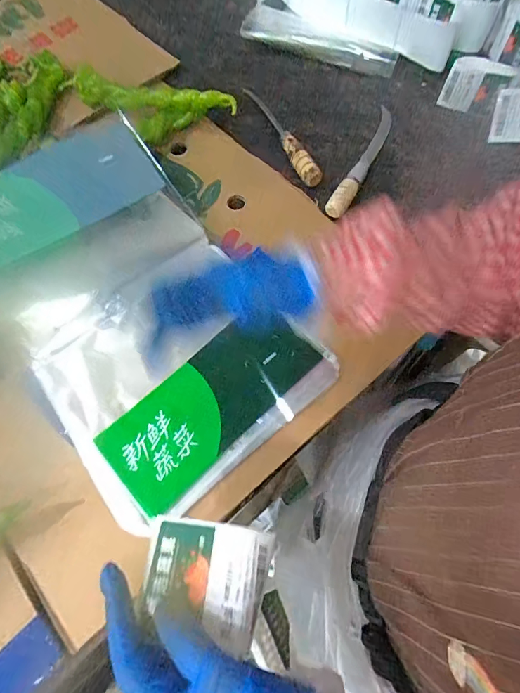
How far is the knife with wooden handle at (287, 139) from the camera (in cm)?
52.6
